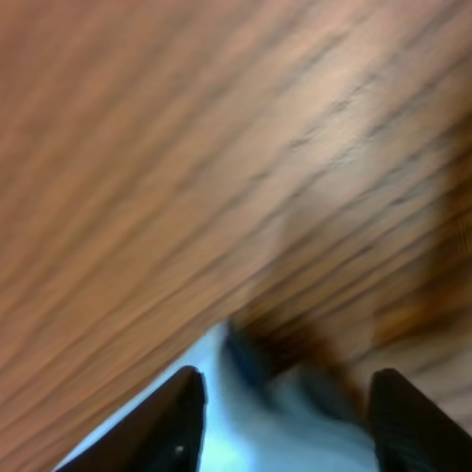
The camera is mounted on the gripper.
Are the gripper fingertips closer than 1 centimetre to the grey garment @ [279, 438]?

No.

